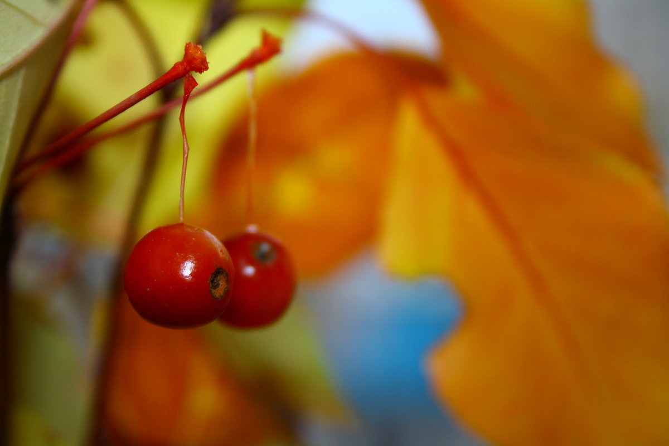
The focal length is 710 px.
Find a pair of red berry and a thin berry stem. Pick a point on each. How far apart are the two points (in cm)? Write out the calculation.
Pair of red berry: pixel (208, 277), depth ≈ 6.3 cm
Thin berry stem: pixel (81, 148), depth ≈ 7.4 cm
Offset in the image plane ≈ 1.9 cm
Depth offset = 7.4 − 6.3 = 1.1 cm
Straight-line distance = √(offset in the image plane² + depth offset²) = √(1.9² + 1.1²) = 2.2 cm
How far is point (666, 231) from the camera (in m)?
0.108
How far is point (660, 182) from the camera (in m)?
0.109
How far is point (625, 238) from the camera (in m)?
0.110
